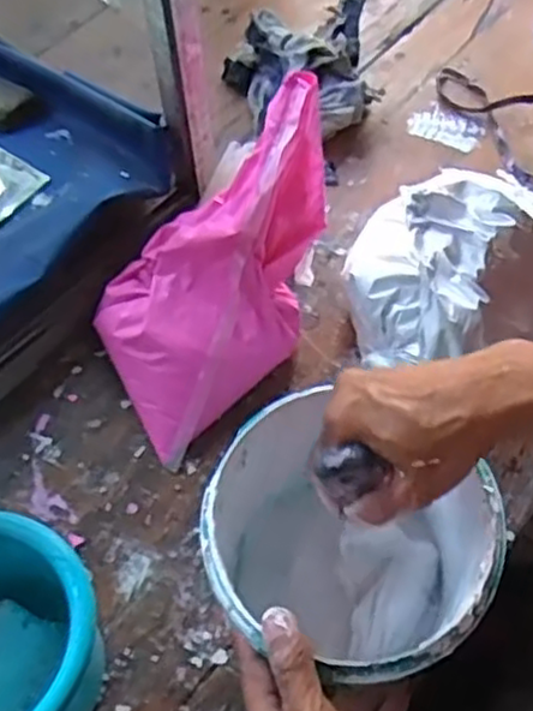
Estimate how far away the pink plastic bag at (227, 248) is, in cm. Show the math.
Endpoints: (312, 74), (167, 467)
Actual size ≈ 34.2 cm
Size in the image = √((312 − 167)² + (467 − 74)²) = 419 px
Focal length ≈ 800 px
Distance = focal length × actual size ÷ size in the image = 800 × 34.2 ÷ 419 = 65.3 cm
